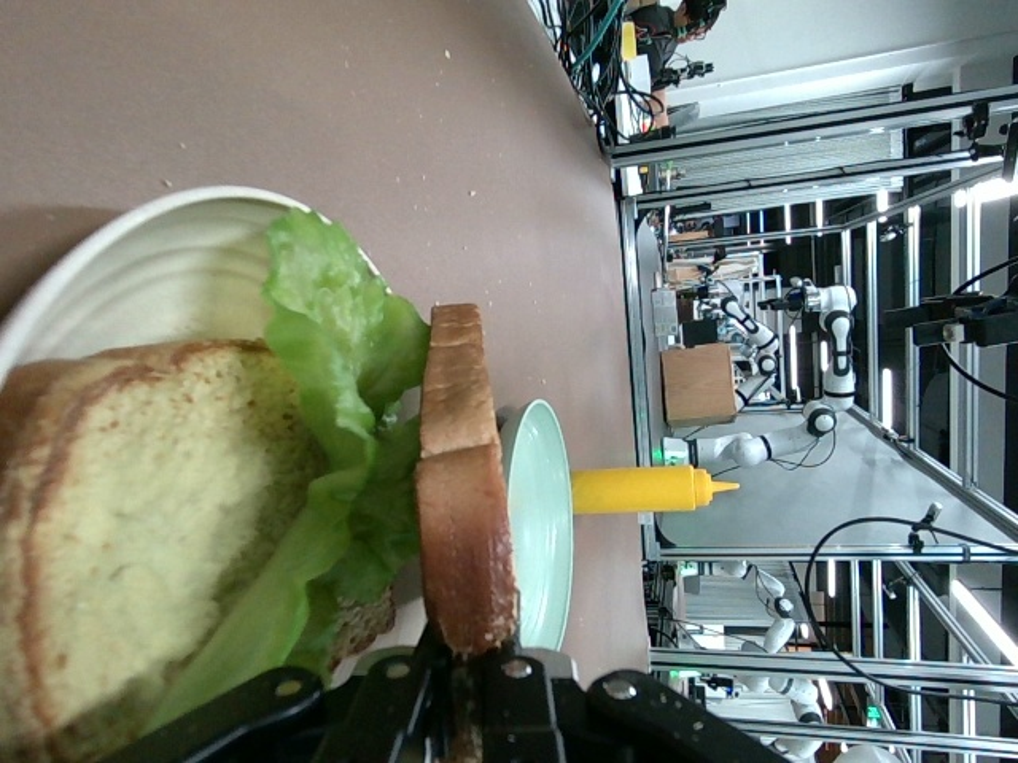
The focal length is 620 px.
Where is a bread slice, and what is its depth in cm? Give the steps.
Pixel: (471, 596)
Edges: (415, 485), (502, 475)
Span in the image = sqrt((502 - 415)^2 + (485 - 475)^2) = 88 px
Real span: about 1.7 cm
Depth = focal length * real span / span in the image = 620 * 1.7 / 88 = 12.0 cm
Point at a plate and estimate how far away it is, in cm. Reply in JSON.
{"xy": [535, 464], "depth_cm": 51.1}
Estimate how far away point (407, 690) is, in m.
0.110
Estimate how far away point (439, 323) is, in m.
0.190
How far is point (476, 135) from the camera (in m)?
0.452
